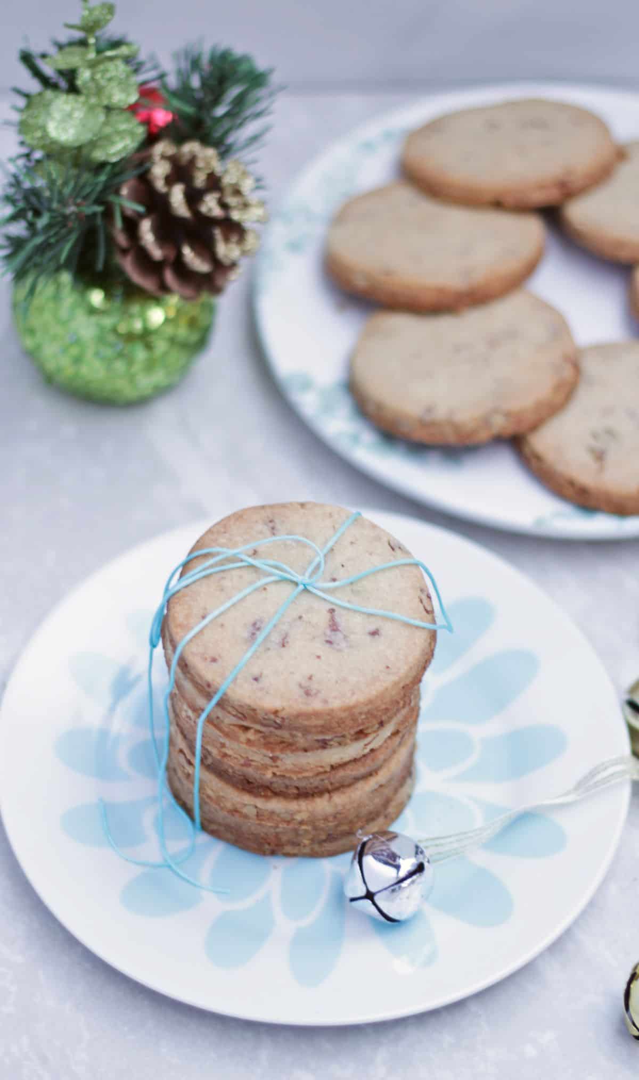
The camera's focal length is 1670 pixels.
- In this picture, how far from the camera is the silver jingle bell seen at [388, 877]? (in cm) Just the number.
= 41.1
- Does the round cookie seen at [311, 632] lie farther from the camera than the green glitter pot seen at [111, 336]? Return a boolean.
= False
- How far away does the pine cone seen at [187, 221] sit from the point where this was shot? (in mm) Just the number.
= 492
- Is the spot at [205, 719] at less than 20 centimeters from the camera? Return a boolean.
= False
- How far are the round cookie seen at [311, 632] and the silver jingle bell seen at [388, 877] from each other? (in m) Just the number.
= 0.063
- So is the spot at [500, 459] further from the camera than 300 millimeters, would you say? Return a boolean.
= True
